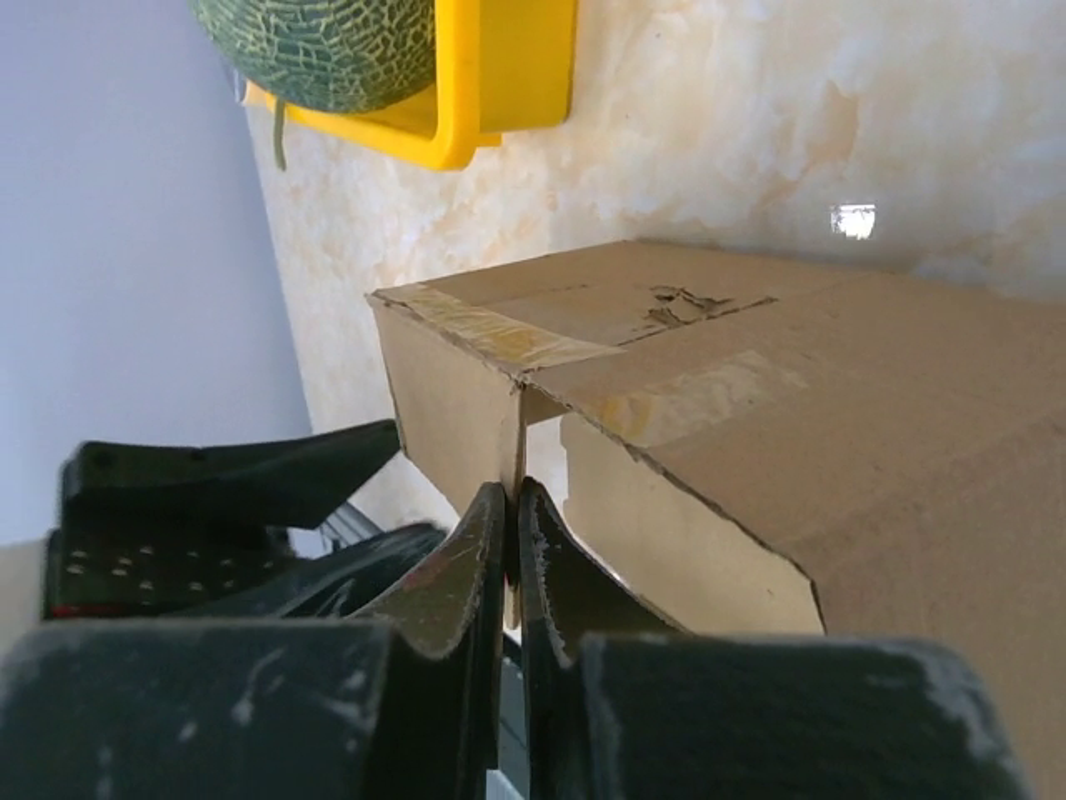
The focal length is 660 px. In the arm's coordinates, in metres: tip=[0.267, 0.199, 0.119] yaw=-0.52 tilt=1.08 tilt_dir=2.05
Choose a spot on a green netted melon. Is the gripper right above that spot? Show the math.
Green netted melon: at (338, 57)
Spot straight below the gripper: (806, 404)
Gap right in the image ≈ -0.158 m
Gap up in the image ≈ 0.104 m
Image right, in the arm's axes = (cos(yaw), sin(yaw)) = (cos(-0.52), sin(-0.52)) = (0.868, -0.497)
Image up, in the arm's axes = (-sin(yaw), cos(yaw)) = (0.497, 0.868)
Move = gap right × image right + gap up × image up = -0.158 × (0.868, -0.497) + 0.104 × (0.497, 0.868) = (-0.085, 0.169) m
New position = tip + move = (0.267, 0.199) + (-0.085, 0.169) = (0.182, 0.368) m
Length of the move = √((-0.085)² + 0.169²) = 0.189 m
Lined up (within 0.02 m)? 0.189 ≥ 0.02, so no
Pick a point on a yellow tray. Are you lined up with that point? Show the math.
Yellow tray: at (505, 50)
Spot straight below the gripper: (806, 404)
Gap right in the image ≈ -0.112 m
Gap up in the image ≈ 0.105 m
Image right, in the arm's axes = (cos(yaw), sin(yaw)) = (cos(-0.52), sin(-0.52)) = (0.868, -0.497)
Image up, in the arm's axes = (-sin(yaw), cos(yaw)) = (0.497, 0.868)
Move = gap right × image right + gap up × image up = -0.112 × (0.868, -0.497) + 0.105 × (0.497, 0.868) = (-0.045, 0.147) m
New position = tip + move = (0.267, 0.199) + (-0.045, 0.147) = (0.222, 0.346) m
Length of the move = √((-0.045)² + 0.147²) = 0.154 m
Lined up (within 0.02 m)? 0.154 ≥ 0.02, so no
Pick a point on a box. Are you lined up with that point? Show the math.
Box: at (811, 449)
Spot straight below the gripper: (806, 404)
Gap right in the image ≈ 0.060 m
Gap up in the image ≈ 0.032 m (measured parallel to the ground, though from here the point appears below the landing spot)
Image right, in the arm's axes = (cos(yaw), sin(yaw)) = (cos(-0.52), sin(-0.52)) = (0.868, -0.497)
Image up, in the arm's axes = (-sin(yaw), cos(yaw)) = (0.497, 0.868)
Move = gap right × image right + gap up × image up = 0.060 × (0.868, -0.497) + 0.032 × (0.497, 0.868) = (0.068, -0.002) m
New position = tip + move = (0.267, 0.199) + (0.068, -0.002) = (0.335, 0.197) m
Length of the move = √(0.068² + (-0.002)²) = 0.068 m
Lined up (within 0.02 m)? 0.068 ≥ 0.02, so no
